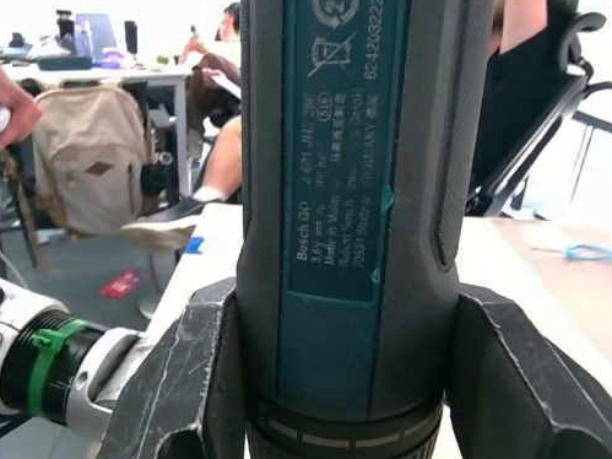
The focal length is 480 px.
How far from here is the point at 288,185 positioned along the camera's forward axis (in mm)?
67

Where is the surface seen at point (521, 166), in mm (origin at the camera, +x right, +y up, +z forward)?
(534, 156, 1186)

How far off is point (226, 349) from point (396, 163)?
36 millimetres

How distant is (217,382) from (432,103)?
46mm

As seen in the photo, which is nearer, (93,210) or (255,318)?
(255,318)

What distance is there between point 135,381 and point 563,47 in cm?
125.3

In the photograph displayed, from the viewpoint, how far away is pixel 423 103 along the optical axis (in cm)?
6.2

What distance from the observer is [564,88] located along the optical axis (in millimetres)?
1089

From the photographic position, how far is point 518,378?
6.1cm

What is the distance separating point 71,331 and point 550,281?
1.518 feet

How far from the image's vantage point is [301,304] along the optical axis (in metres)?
0.072

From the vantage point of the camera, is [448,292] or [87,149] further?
[87,149]

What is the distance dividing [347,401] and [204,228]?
53.7cm

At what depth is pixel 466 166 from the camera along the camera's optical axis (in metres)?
0.068

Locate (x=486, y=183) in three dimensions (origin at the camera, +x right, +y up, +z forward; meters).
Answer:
(0.442, 0.113, 1.177)

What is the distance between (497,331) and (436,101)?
0.109ft

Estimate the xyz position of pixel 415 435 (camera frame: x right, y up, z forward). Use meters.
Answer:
(0.019, -0.035, 0.082)

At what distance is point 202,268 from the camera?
1.661 ft

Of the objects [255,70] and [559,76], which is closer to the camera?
[255,70]

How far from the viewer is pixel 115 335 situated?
0.251 m

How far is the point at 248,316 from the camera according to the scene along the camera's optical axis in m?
0.078
